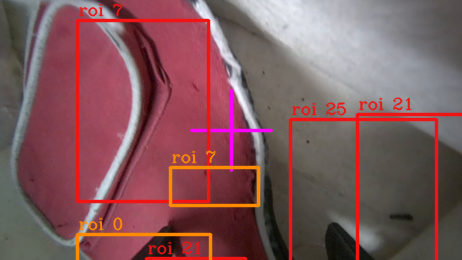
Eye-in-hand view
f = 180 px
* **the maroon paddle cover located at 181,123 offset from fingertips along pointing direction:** 0.024 meters
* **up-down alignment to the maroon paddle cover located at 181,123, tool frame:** Up: 0.052 meters
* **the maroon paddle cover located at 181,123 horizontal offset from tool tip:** Left: 0.033 meters
